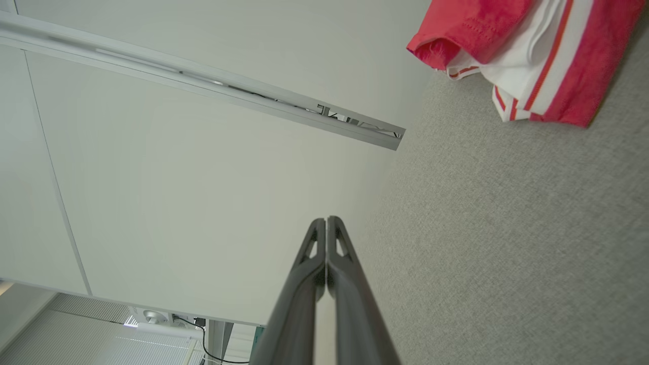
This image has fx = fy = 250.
how much further is the spot at (209, 284) than the garment seen at (527, 48) from the cam
(a) 135.7 inches (b) 17.8 inches (c) 69.0 inches (d) 35.1 inches
Answer: d
Could you work out the distance between the spot at (389, 90) and the garment seen at (527, 48)?
(a) 13.7 inches (b) 21.8 inches
Answer: b
What's the distance from my viewpoint to the spot at (545, 344)?
(a) 3.2 inches (b) 5.3 inches
Answer: b
